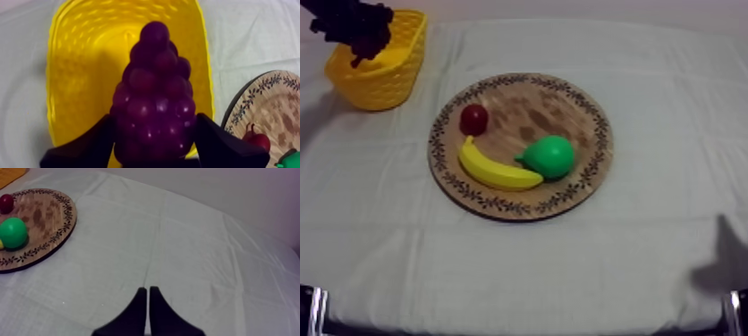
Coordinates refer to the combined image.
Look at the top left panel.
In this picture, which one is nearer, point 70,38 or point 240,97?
point 70,38

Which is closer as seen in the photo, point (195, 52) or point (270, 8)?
point (195, 52)

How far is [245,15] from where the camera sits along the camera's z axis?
0.314 meters

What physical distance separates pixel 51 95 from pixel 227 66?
0.295 m

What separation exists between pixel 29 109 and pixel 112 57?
202 mm

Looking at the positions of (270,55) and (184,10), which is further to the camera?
(270,55)

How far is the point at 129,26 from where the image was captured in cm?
29.5

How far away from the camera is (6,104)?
10.98 inches

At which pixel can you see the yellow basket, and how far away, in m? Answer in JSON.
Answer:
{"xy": [76, 67], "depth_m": 0.247}

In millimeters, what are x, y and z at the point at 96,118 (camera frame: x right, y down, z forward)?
(-86, 54, 268)

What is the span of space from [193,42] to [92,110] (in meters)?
0.185

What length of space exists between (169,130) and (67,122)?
0.490 feet

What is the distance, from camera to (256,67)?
0.305 meters

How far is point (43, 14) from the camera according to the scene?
0.980 ft

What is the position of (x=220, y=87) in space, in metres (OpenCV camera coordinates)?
(0.130, 0.004, 0.299)

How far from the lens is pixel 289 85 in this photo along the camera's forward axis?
29.4cm

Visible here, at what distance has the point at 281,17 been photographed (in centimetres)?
31.8

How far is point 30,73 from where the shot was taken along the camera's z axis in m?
0.287
